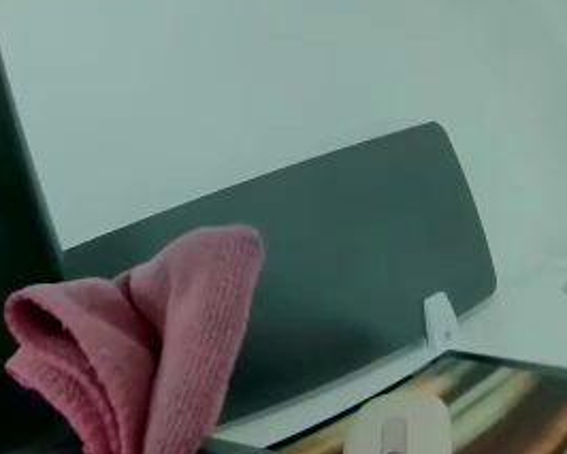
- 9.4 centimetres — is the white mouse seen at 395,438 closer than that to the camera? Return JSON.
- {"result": false}
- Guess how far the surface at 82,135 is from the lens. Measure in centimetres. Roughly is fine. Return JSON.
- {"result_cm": 37}
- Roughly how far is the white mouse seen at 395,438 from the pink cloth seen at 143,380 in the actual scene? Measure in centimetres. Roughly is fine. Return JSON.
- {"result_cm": 16}
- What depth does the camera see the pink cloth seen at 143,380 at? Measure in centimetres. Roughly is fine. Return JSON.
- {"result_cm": 7}
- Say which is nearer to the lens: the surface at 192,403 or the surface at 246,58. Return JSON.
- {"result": "surface at 192,403"}
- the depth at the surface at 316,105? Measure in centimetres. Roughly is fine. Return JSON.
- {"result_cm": 48}
